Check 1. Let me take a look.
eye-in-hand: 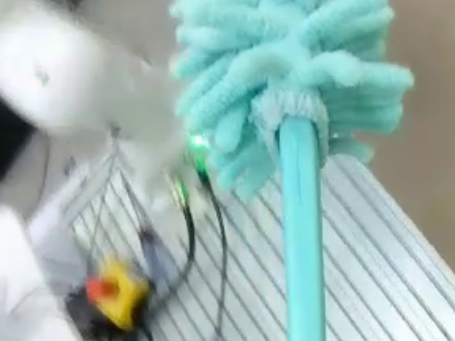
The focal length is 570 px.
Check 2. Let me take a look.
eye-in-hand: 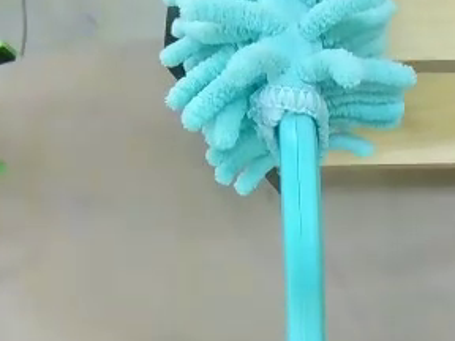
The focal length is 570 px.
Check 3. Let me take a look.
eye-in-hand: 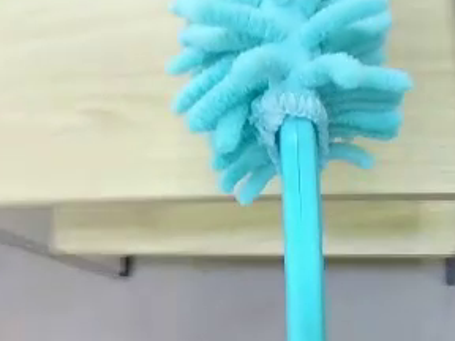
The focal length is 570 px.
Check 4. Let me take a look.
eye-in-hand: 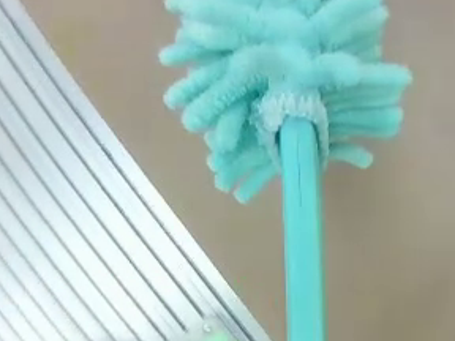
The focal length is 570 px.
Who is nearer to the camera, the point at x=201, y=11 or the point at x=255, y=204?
the point at x=201, y=11
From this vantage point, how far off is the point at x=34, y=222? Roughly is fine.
0.68 m
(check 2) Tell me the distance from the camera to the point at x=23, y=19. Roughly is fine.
1.85 m
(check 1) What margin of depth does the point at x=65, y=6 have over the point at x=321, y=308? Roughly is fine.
2.10 m
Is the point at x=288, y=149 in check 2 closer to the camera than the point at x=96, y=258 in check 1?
yes
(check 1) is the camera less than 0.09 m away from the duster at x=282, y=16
no
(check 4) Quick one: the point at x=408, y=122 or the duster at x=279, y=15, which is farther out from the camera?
the point at x=408, y=122
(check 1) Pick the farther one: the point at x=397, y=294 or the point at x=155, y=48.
the point at x=155, y=48
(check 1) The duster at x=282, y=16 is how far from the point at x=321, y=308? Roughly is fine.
0.07 m
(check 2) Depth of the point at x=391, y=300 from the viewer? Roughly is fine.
0.53 m
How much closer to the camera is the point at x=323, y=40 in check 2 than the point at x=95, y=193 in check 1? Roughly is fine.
0.85 m
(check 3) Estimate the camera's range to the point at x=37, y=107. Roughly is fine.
0.39 m
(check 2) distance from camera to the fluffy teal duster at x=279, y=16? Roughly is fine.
0.14 m
